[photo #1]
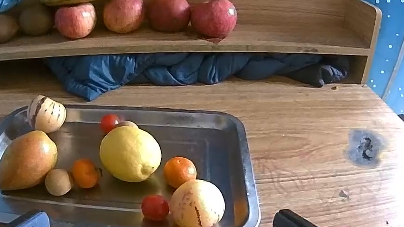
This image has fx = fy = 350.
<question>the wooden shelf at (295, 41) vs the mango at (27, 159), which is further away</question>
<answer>From the camera's viewpoint, the farther of the wooden shelf at (295, 41) and the mango at (27, 159) is the wooden shelf.</answer>
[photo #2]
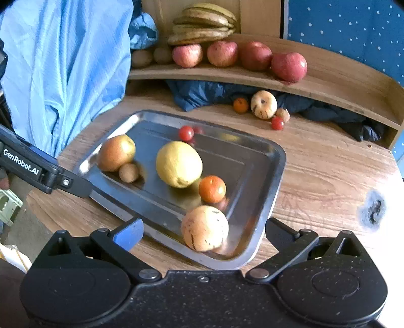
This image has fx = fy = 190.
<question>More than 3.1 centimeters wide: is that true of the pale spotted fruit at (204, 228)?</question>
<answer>Yes</answer>
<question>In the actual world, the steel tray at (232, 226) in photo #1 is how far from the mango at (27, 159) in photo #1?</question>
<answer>distance from the steel tray at (232, 226) in photo #1 to the mango at (27, 159) in photo #1 is roughly 19.9 centimeters</answer>
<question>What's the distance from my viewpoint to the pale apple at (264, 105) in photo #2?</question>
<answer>The picture puts the pale apple at (264, 105) in photo #2 at a depth of 29.8 centimeters.</answer>
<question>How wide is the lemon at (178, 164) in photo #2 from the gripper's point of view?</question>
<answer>For the lemon at (178, 164) in photo #2, the width is 5.2 centimeters.</answer>
